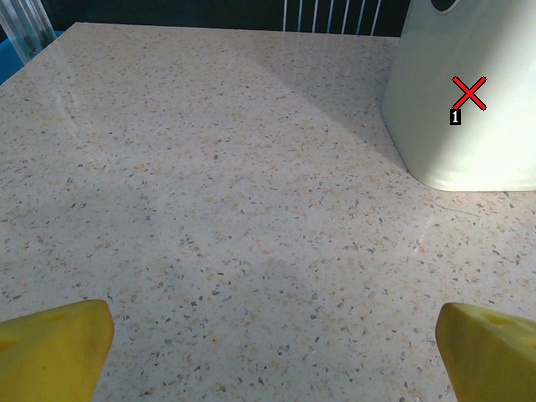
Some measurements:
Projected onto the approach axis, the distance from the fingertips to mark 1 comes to 12.7 centimeters.
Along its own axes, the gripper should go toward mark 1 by 11.1 centimeters to the right and 4.4 centimeters up.
